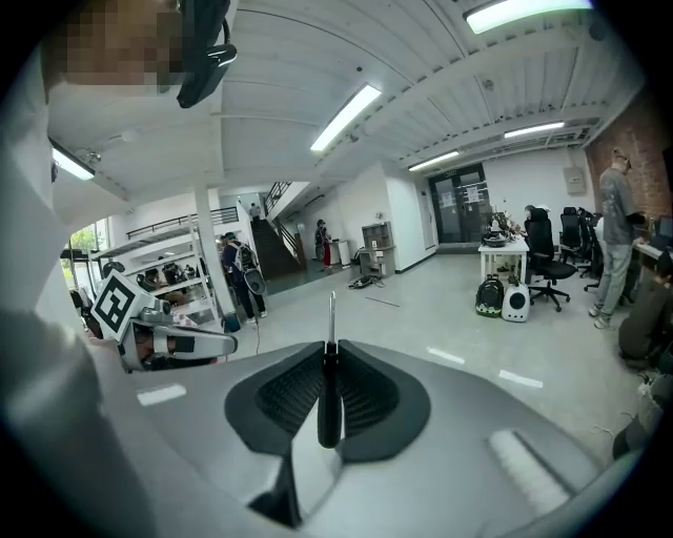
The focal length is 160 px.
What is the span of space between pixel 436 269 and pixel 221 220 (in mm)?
5589

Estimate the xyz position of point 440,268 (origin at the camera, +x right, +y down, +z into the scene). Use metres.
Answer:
(2.433, 0.059, 3.299)

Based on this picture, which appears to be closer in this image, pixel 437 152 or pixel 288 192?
pixel 437 152

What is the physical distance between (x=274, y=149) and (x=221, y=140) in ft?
3.132

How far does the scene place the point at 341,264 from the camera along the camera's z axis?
4697 mm

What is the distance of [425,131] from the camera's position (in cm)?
232.3

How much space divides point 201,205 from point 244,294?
1873 mm

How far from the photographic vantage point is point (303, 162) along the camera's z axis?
9.764ft

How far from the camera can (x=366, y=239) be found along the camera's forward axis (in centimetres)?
417.0

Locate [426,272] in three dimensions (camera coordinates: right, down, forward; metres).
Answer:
(2.077, 0.153, 3.325)

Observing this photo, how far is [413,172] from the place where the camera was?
4.045m

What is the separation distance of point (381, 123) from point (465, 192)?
11.083ft

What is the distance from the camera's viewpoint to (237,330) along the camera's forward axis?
8.301 ft

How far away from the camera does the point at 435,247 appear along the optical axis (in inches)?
178.99

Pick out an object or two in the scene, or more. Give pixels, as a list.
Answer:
- screwdriver (328, 391)

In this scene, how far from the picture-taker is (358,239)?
14.526 ft

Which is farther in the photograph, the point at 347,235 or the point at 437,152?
the point at 347,235

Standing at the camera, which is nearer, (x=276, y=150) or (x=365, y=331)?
(x=365, y=331)
